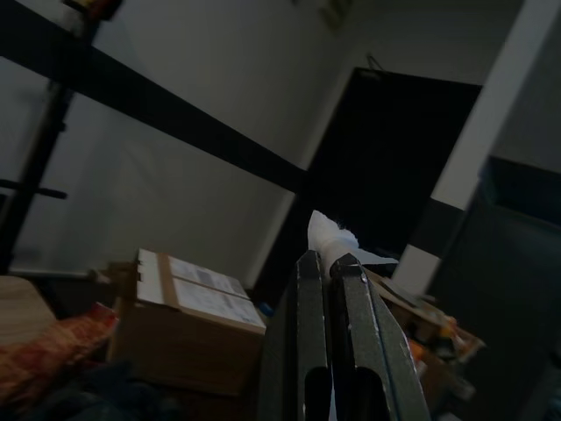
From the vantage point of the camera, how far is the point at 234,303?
60.7cm

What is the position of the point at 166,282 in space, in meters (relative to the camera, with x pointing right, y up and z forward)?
(-0.187, -0.117, 0.565)

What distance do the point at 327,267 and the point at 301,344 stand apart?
29 mm

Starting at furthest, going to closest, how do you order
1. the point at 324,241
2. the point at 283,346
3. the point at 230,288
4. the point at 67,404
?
the point at 230,288 > the point at 67,404 > the point at 324,241 > the point at 283,346

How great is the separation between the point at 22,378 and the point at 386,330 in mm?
299

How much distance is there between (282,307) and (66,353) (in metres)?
0.27

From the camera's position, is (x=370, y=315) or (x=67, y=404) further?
(x=67, y=404)

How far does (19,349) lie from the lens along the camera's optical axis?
27.1cm

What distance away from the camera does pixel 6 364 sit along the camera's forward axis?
0.26 meters

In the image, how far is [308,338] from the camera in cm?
7.0

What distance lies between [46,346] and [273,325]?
274 mm

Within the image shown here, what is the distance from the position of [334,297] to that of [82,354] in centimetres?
28.1

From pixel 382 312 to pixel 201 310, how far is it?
1.580ft

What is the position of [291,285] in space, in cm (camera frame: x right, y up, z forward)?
(0.2, -1.9, 8.9)

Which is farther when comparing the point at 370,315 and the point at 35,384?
the point at 35,384

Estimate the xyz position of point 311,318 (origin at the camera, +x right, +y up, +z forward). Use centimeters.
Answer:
(0.6, -2.3, 7.5)

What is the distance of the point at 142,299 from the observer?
1.552 feet

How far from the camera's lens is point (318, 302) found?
0.08 m

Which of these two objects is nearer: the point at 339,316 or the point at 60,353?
the point at 339,316

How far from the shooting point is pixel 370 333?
0.07 m

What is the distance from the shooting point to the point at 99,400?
0.866ft

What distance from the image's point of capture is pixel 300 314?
7.6 cm

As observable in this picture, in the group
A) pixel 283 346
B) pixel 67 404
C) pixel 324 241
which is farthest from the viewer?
pixel 67 404
